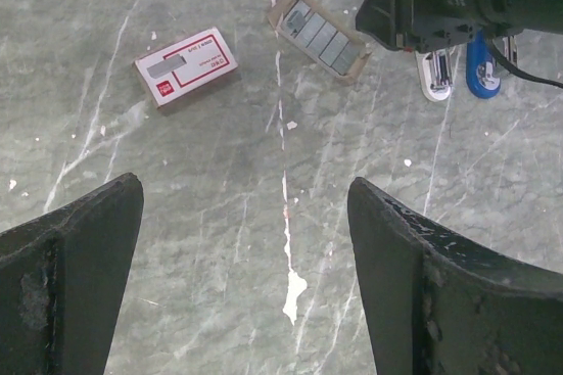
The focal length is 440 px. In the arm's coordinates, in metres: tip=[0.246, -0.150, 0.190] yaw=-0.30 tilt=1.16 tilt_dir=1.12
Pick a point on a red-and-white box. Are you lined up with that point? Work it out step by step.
Red-and-white box: at (186, 66)
Going straight down, the gripper lands at: (168, 215)
Offset right in the image ≈ 0.005 m
Offset up in the image ≈ 0.107 m
Image right, in the arm's axes = (cos(yaw), sin(yaw)) = (cos(-0.30), sin(-0.30)) = (0.955, -0.296)
Image up, in the arm's axes = (-sin(yaw), cos(yaw)) = (0.296, 0.955)
Move = offset right × image right + offset up × image up = 0.005 × (0.955, -0.296) + 0.107 × (0.296, 0.955) = (0.036, 0.101) m
Target = tip + move = (0.246, -0.150) + (0.036, 0.101) = (0.282, -0.049) m
Distance to move = √(0.036² + 0.101²) = 0.107 m
Lined up (within 0.02 m)? 0.107 ≥ 0.02, so no
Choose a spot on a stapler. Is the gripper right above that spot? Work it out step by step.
Stapler: at (481, 74)
Going straight down, the gripper lands at: (168, 215)
Offset right in the image ≈ 0.288 m
Offset up in the image ≈ 0.141 m
Image right, in the arm's axes = (cos(yaw), sin(yaw)) = (cos(-0.30), sin(-0.30)) = (0.955, -0.296)
Image up, in the arm's axes = (-sin(yaw), cos(yaw)) = (0.296, 0.955)
Move = offset right × image right + offset up × image up = 0.288 × (0.955, -0.296) + 0.141 × (0.296, 0.955) = (0.317, 0.049) m
Target = tip + move = (0.246, -0.150) + (0.317, 0.049) = (0.563, -0.101) m
Distance to move = √(0.317² + 0.049²) = 0.321 m
Lined up (within 0.02 m)? 0.321 ≥ 0.02, so no
